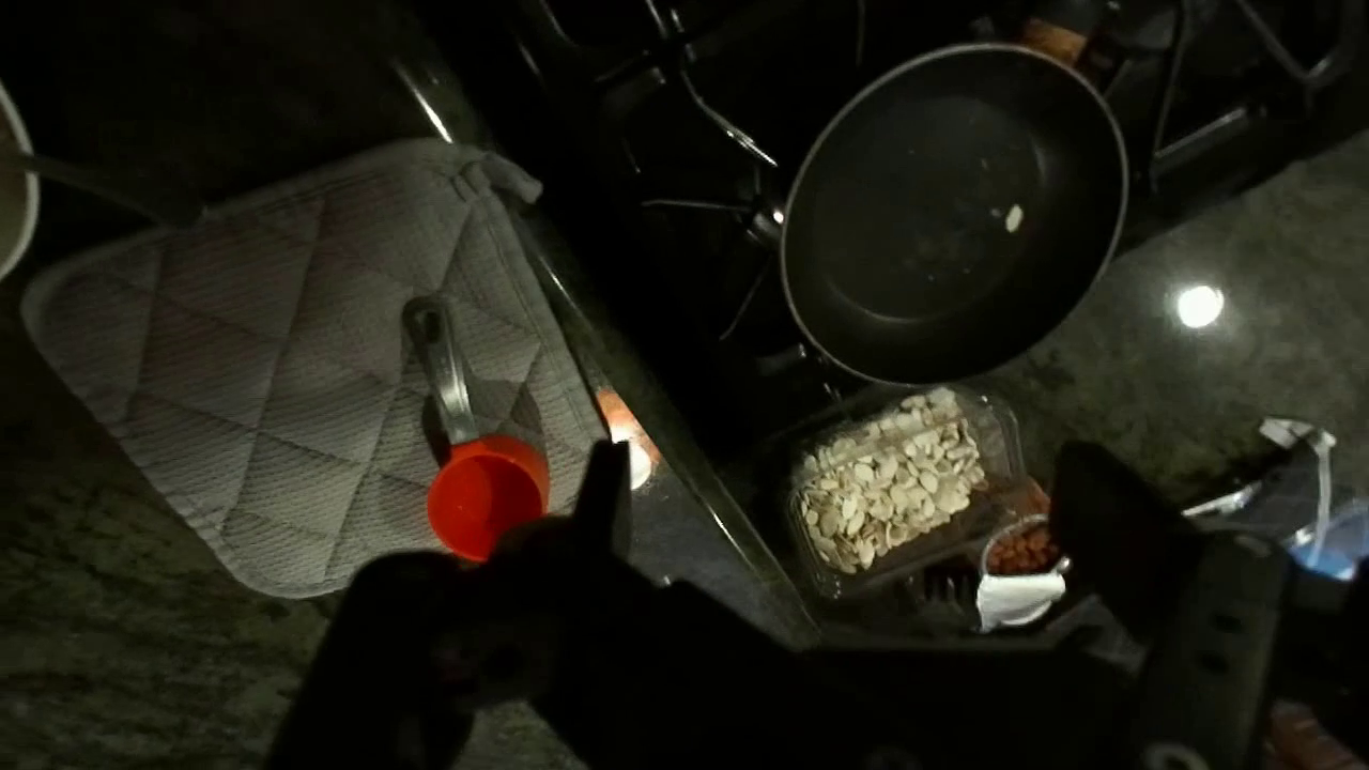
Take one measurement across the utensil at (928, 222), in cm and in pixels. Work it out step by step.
Physical size ≈ 20.0 cm
Opposite edges: (783, 282), (1123, 144)
Apparent size = √((1123 - 783)² + (282 - 144)²) = 367 px
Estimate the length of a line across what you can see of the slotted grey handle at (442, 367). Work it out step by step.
Physical size ≈ 6.7 cm
Opposite edges: (419, 296), (467, 441)
Apparent size = √((467 - 419)² + (441 - 296)²) = 153 px
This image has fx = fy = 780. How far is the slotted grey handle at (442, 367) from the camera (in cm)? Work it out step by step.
Distance from the camera = focal length × physical size / apparent size = 780 × 6.7 / 153 = 34.2 cm
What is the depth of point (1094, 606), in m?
0.71
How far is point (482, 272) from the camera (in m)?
0.34
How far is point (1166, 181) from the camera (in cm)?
50.5
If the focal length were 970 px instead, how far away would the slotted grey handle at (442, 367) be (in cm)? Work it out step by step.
Distance from the camera = focal length × physical size / apparent size = 970 × 6.7 / 153 = 42.5 cm
